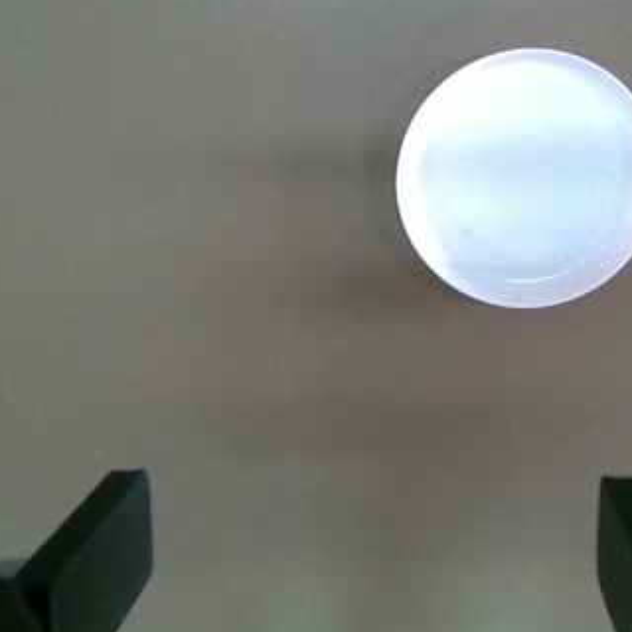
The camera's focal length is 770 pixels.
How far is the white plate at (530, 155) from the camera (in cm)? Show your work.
Real span ≈ 18.3 cm
Edge pixels: (529, 50), (529, 307)
Span in the image = 307 − 50 = 257 px
Distance = focal length × real span ÷ span in the image = 770 × 18.3 ÷ 257 = 54.8 cm
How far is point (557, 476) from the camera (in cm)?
61.2
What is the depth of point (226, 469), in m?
0.608
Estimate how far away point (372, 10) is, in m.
0.523
